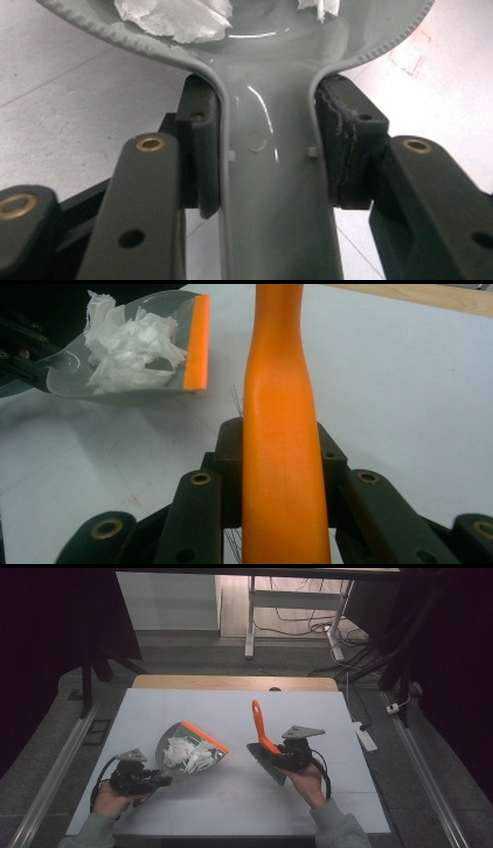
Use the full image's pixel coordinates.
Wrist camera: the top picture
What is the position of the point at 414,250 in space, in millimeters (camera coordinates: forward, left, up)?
(64, -33, -22)

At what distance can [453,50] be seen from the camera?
0.23 metres

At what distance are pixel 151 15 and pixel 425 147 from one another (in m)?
0.09

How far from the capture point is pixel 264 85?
10.0cm

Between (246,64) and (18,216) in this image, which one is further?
(246,64)

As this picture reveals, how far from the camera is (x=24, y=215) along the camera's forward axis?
5.7 cm

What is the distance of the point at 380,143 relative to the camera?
8.1 cm

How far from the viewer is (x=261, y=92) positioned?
99mm

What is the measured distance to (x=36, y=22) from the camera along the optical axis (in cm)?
14.9

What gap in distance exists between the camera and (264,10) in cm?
12.2

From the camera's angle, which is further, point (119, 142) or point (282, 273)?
point (119, 142)

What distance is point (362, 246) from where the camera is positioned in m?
0.16

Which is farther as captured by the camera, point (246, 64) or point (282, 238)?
point (246, 64)

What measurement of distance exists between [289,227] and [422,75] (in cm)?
18.0

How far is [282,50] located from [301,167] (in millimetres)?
47

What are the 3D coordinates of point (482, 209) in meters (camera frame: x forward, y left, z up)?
(0.060, -0.044, -0.013)

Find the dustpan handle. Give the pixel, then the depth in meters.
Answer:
(274, 192), 0.088 meters

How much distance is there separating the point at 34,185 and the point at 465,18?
303 millimetres
